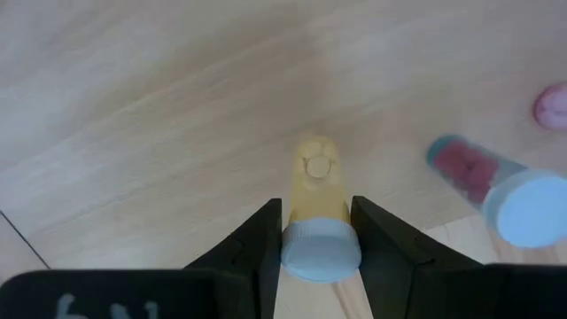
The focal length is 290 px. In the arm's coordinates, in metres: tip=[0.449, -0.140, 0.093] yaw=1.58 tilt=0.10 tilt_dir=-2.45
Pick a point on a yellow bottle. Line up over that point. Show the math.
Yellow bottle: pixel (314, 190)
Where the gripper would land: (315, 208)
Offset right in the picture ~ -0.001 m
Offset up in the picture ~ 0.008 m
Picture right, in the arm's axes = (cos(yaw), sin(yaw)) = (cos(1.58), sin(1.58)) = (-0.009, 1.000)
Picture up, in the arm's axes = (-sin(yaw), cos(yaw)) = (-1.000, -0.009)
Move = offset right * picture right + offset up * picture up = -0.001 * (-0.009, 1.000) + 0.008 * (-1.000, -0.009) = (-0.008, -0.001) m
New position = tip + move = (0.449, -0.140) + (-0.008, -0.001) = (0.441, -0.141) m
Length of the move = sqrt((-0.008)**2 + (-0.001)**2) = 0.008 m
Lined up already (within 0.02 m)? 0.008 < 0.02, so yes
